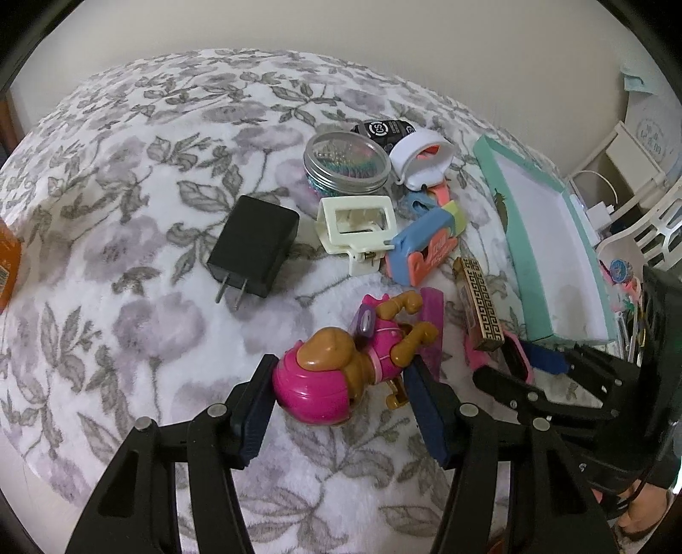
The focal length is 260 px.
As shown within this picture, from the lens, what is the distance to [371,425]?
14.4 centimetres

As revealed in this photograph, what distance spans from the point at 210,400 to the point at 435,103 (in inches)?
20.36

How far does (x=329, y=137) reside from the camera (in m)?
0.190

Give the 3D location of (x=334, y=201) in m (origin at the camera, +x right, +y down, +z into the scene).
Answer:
(-0.004, -0.060, 0.164)

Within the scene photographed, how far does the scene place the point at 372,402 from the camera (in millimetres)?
150

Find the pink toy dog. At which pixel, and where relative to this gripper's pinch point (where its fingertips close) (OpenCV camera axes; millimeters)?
(341, 370), offset (1, -6, -36)

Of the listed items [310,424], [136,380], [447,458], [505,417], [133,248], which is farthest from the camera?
[505,417]

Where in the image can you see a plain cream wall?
[341,38]

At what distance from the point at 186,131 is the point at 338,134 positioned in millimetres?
161

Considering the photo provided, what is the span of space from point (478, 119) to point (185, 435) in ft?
1.983

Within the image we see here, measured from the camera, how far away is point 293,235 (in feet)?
0.522

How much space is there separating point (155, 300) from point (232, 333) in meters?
0.058

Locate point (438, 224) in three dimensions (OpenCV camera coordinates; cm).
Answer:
(7.1, -4.9, 17.5)

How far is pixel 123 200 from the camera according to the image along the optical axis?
0.509ft

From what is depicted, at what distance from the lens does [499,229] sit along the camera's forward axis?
9.80 inches

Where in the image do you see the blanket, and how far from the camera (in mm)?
(141, 170), 170 mm

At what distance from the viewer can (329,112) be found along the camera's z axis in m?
0.256

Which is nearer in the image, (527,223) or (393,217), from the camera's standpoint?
(393,217)

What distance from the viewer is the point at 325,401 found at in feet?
0.290

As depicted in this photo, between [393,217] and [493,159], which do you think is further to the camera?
[493,159]
